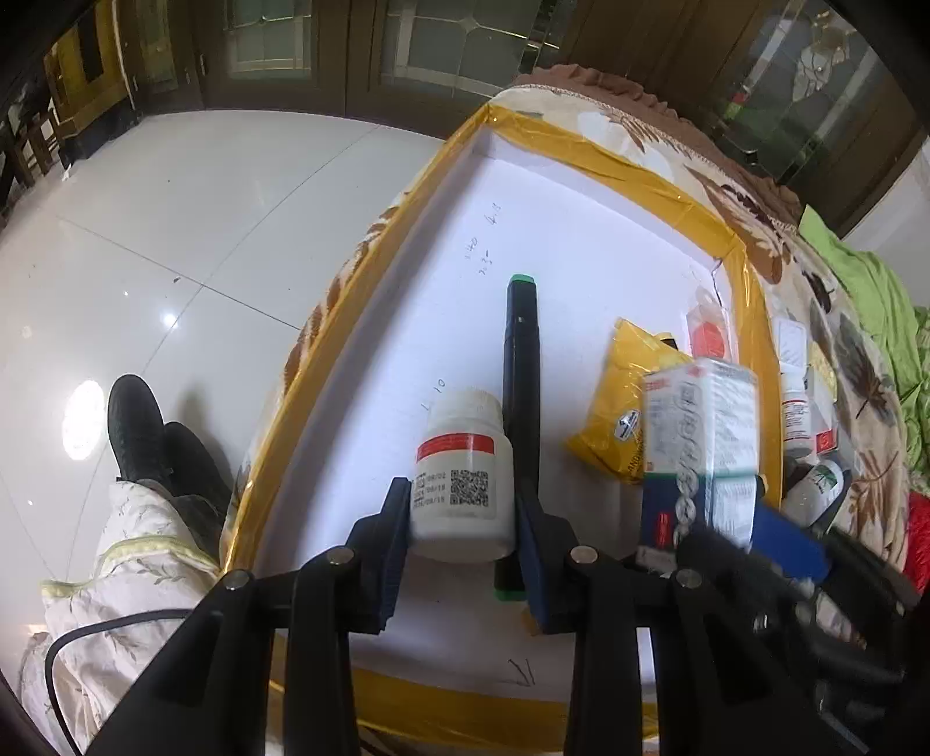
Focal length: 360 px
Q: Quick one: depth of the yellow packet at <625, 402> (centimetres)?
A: About 14.5 cm from the camera.
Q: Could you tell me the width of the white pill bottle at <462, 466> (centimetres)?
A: Close to 3.1 cm.
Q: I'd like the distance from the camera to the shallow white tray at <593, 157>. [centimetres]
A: Estimated at 20.0 cm.
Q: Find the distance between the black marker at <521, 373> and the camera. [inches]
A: That's 6.0 in.
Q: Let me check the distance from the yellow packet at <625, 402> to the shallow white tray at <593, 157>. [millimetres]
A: Around 179 mm, point to point.
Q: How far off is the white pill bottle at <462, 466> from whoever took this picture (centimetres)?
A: About 10.6 cm.
